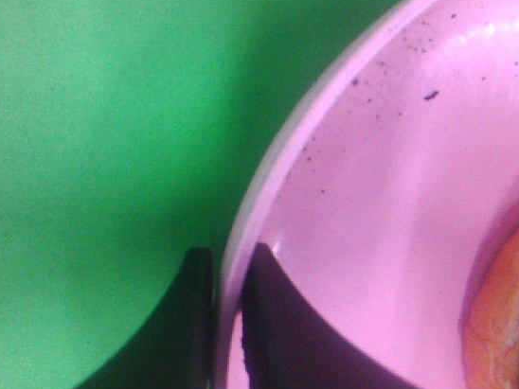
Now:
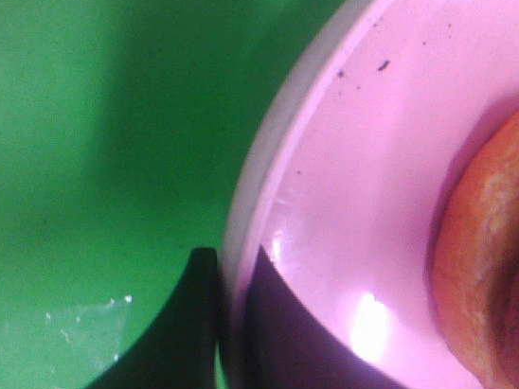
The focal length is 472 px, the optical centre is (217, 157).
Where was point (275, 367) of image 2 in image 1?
on the gripper
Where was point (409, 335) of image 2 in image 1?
out of view
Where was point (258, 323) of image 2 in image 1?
on the gripper
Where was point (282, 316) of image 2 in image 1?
on the gripper
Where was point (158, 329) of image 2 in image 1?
on the gripper
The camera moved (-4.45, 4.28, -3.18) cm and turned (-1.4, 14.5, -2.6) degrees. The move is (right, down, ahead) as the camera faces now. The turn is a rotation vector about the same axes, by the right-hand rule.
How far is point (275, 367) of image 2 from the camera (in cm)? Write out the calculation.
Match in image 1: it moves with the camera, so can't triangulate
Depth by eye ≈ 6.9 cm
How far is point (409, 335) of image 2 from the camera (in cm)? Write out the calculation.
Match in image 1: out of view, so can't triangulate
Depth by eye ≈ 14.3 cm
